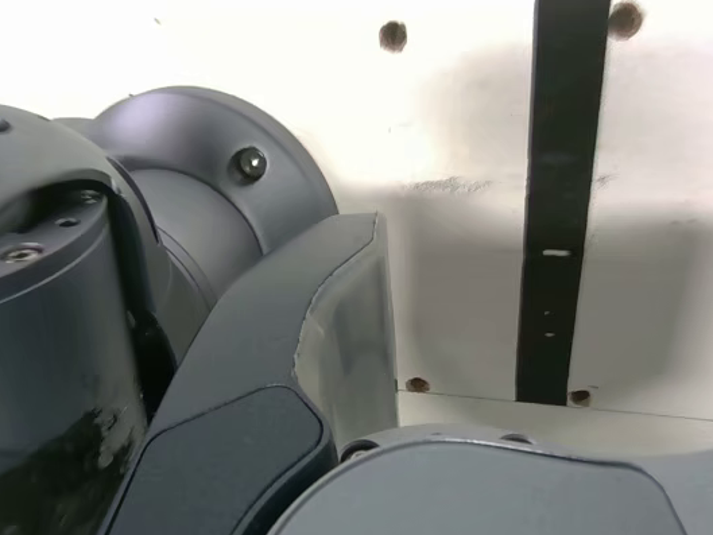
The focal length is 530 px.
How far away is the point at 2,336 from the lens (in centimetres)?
8.4

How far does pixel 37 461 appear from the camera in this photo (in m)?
0.097

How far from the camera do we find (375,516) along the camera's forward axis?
5.4cm

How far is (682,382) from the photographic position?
0.617 ft

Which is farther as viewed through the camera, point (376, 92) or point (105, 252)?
point (376, 92)

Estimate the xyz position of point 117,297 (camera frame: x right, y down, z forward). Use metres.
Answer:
(-0.048, 0.006, 0.109)

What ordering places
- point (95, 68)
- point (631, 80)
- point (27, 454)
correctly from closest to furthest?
point (27, 454) < point (631, 80) < point (95, 68)

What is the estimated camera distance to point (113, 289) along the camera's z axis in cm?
10.7

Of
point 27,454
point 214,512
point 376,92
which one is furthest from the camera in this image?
point 376,92

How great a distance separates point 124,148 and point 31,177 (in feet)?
0.281

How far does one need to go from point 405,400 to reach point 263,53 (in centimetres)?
14.7

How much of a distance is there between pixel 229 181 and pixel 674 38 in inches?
5.33

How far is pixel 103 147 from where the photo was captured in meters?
0.176

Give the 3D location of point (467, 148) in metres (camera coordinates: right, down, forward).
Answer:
(0.035, -0.038, 0.167)

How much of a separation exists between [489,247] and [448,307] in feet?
0.098

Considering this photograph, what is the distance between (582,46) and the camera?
144mm

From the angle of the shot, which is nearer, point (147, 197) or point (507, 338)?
point (147, 197)

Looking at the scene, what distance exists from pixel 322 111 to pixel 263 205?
3.6 centimetres

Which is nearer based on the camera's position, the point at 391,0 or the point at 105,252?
the point at 105,252

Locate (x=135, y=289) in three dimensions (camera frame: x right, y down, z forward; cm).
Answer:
(-4.8, 0.5, 11.7)

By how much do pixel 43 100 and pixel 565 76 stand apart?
7.16 inches

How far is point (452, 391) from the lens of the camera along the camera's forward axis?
217 millimetres

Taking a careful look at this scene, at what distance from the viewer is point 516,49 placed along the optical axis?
14.9 cm
